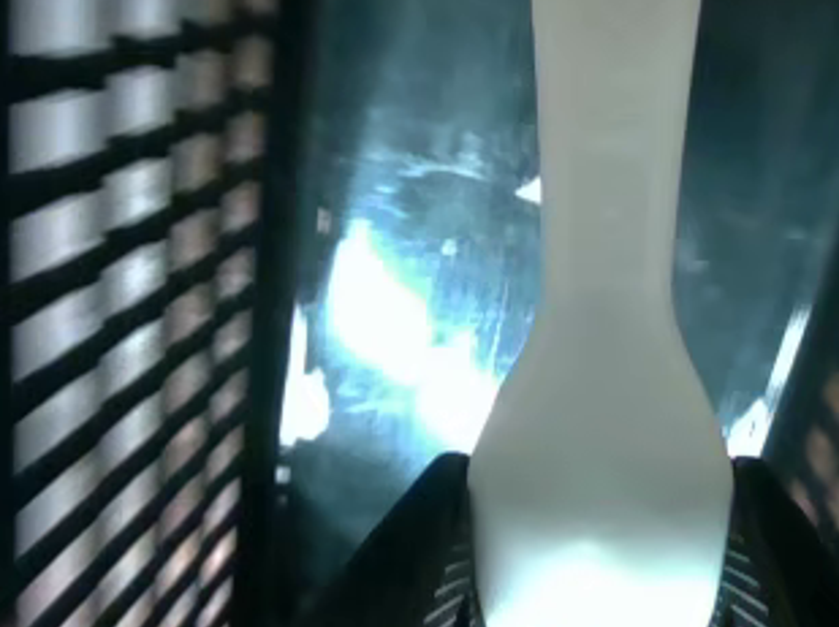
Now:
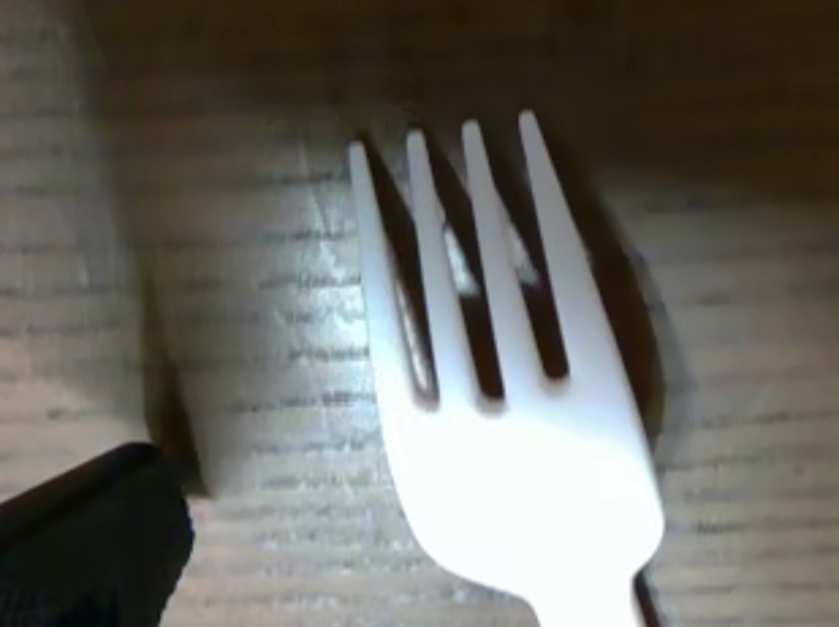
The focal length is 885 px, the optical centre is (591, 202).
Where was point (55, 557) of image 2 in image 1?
on the gripper
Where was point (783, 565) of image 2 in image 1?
out of view
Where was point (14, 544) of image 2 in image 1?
on the gripper
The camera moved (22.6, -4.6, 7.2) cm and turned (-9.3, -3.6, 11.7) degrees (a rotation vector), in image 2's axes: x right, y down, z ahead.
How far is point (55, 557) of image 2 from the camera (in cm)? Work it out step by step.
Match in image 1: it moves with the camera, so can't triangulate
Depth by eye ≈ 7.6 cm
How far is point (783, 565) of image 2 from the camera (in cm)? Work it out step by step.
Match in image 1: out of view, so can't triangulate
Depth by eye ≈ 10.5 cm
